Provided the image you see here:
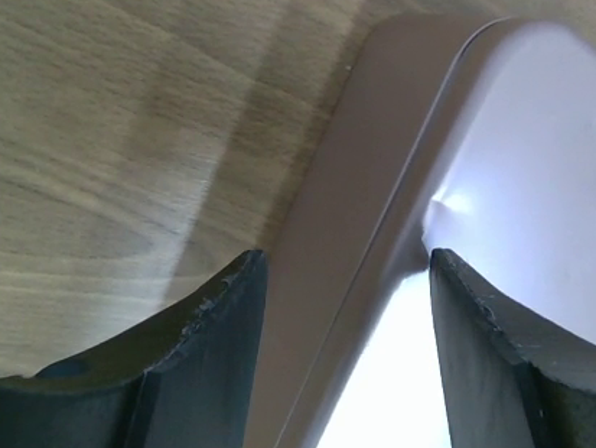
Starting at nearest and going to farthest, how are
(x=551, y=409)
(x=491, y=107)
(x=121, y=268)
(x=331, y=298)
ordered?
1. (x=551, y=409)
2. (x=491, y=107)
3. (x=331, y=298)
4. (x=121, y=268)

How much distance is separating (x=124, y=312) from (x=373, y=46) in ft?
0.398

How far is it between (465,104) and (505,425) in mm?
90

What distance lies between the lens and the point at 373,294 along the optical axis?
0.155 metres

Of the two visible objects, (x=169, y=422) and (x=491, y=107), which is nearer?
(x=169, y=422)

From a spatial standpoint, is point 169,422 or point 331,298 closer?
point 169,422

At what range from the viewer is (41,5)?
15.4 centimetres

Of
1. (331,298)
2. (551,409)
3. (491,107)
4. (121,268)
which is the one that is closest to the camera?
(551,409)

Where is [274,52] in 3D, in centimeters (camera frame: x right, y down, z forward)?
(-0.7, -5.6, 18.4)

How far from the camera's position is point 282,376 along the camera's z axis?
178mm

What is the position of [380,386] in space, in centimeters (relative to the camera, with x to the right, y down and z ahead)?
(2.4, 4.7, 16.3)

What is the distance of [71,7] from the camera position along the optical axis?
0.516 ft

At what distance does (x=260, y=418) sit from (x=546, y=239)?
0.347 ft

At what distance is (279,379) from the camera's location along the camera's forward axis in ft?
0.585

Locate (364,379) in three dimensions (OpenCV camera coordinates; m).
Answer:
(0.019, 0.043, 0.159)

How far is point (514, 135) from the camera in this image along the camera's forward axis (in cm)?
15.2

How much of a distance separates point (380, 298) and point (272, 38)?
3.55 inches

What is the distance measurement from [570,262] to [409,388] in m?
0.069

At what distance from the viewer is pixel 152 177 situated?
0.596 feet

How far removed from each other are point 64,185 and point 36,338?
0.164 ft

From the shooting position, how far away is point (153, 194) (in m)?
0.184

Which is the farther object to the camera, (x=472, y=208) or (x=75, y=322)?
(x=75, y=322)

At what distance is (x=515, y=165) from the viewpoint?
6.14 inches
